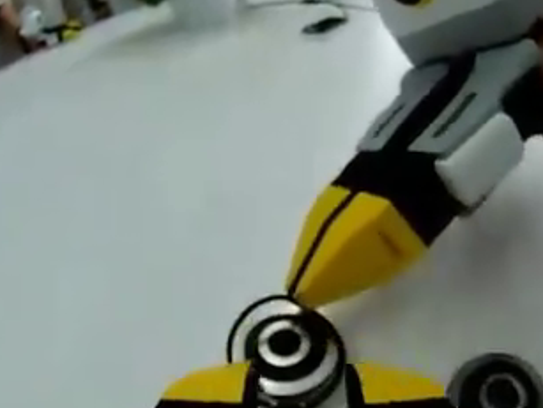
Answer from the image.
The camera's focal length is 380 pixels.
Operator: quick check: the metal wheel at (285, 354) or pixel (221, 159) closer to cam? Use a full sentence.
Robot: Depth-wise, of the metal wheel at (285, 354) and pixel (221, 159), the nearer is the metal wheel at (285, 354).
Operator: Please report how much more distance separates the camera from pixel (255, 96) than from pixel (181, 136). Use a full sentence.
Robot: Pixel (255, 96) is farther from the camera than pixel (181, 136) by 5.0 cm.
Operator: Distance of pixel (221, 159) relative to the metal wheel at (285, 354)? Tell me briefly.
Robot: The metal wheel at (285, 354) and pixel (221, 159) are 17.4 cm apart.
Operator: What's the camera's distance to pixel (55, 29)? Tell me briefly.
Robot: The camera sees pixel (55, 29) at a depth of 87.9 cm.
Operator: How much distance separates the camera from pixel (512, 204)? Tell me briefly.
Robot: From the lens, pixel (512, 204) is about 20.4 cm away.
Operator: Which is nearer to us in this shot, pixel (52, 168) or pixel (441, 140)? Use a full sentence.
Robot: Of pixel (52, 168) and pixel (441, 140), nearest the camera position is pixel (441, 140).
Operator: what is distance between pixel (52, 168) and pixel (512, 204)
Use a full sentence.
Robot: Pixel (512, 204) lies at a distance from pixel (52, 168) of about 36.6 cm.
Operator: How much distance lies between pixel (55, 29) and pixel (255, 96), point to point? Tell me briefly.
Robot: The straight-line distance between pixel (55, 29) and pixel (255, 96) is 89.9 cm.
